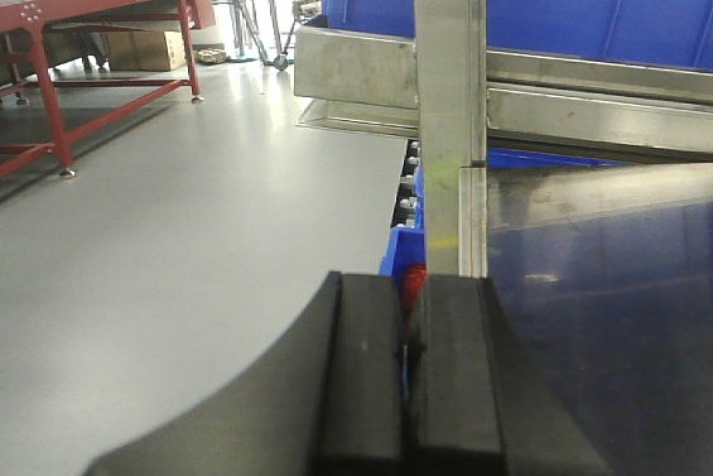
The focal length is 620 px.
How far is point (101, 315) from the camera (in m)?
1.832
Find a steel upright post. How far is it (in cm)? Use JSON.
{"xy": [449, 83], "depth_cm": 56.7}
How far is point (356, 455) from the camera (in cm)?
7.4
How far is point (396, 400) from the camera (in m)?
0.084
